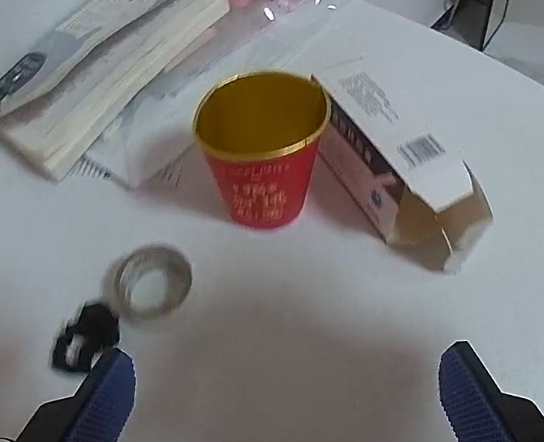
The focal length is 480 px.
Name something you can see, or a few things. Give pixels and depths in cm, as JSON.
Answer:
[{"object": "opened carton", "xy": [397, 163], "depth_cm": 24.7}]

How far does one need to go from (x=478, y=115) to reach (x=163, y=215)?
259 mm

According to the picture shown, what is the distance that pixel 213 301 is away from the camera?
0.892ft

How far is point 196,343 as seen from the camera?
0.258 meters

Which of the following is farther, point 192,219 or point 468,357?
point 192,219

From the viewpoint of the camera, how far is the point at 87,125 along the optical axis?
0.320m

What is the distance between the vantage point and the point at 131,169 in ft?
1.056

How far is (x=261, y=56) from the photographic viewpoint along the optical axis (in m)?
0.390

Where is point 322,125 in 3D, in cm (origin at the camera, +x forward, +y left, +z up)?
(23.8, -2.6, 4.9)

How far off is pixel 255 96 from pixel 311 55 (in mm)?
151

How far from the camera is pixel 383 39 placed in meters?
0.408

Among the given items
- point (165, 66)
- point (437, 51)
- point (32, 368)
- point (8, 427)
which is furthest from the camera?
point (437, 51)

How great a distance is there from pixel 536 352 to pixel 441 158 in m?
0.132

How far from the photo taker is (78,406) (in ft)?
0.282

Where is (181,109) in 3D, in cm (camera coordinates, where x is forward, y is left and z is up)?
(35.5, 7.0, 8.6)

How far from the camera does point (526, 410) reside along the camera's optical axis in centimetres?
8.0

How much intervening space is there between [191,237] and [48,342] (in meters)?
0.111
